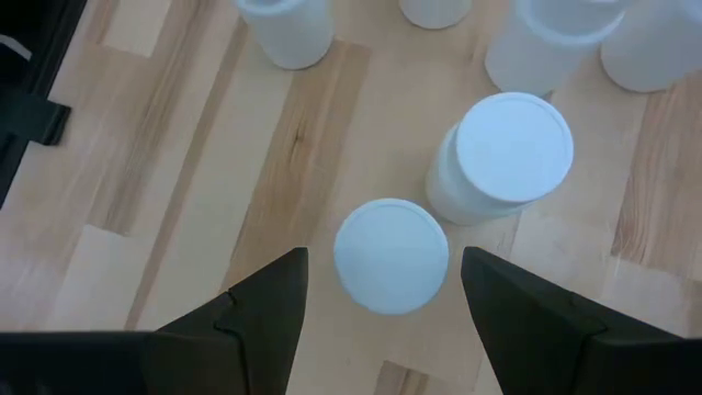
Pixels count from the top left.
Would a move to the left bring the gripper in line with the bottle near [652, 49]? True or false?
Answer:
false
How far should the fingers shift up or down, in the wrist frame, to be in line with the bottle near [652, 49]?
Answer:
up 6.3cm
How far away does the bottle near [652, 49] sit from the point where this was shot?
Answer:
15.1cm
